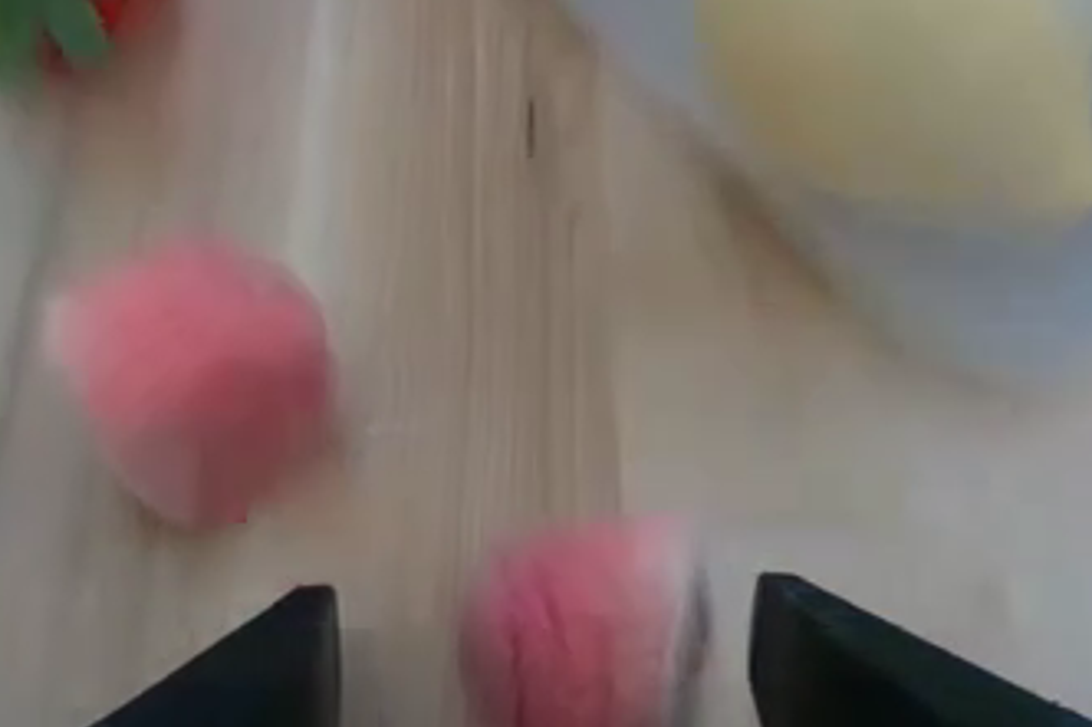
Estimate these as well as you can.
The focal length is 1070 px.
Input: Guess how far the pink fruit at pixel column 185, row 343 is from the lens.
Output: Roughly 11.2 cm from the viewpoint.
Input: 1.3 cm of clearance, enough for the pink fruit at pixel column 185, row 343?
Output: no
